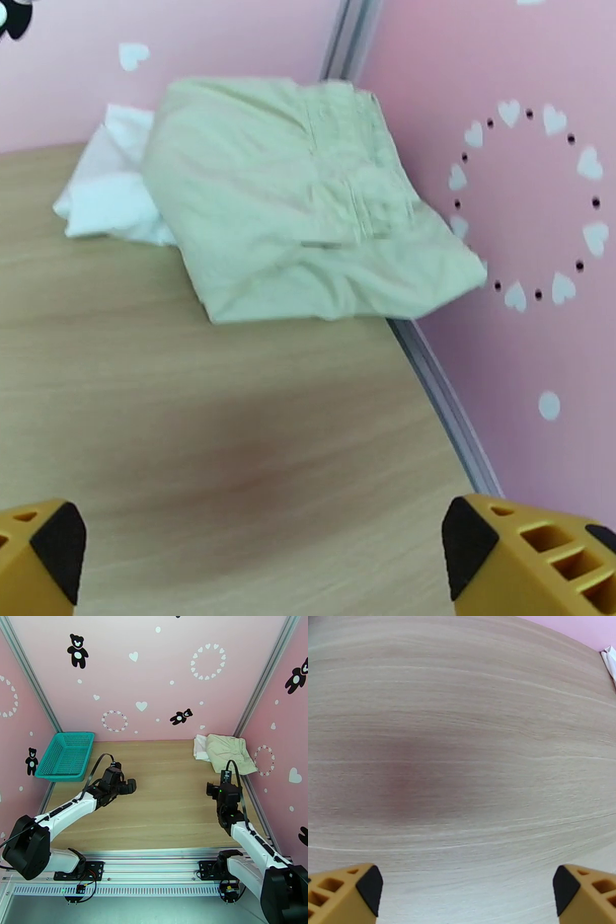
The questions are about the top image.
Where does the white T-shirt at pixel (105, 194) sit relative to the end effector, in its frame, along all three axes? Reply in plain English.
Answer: 12.7 cm to the left, 2.8 cm up and 26.9 cm forward, relative to the hand.
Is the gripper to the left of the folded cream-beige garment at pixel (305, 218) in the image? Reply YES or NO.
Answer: YES
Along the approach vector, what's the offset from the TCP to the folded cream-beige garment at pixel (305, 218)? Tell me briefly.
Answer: 22.7 cm.
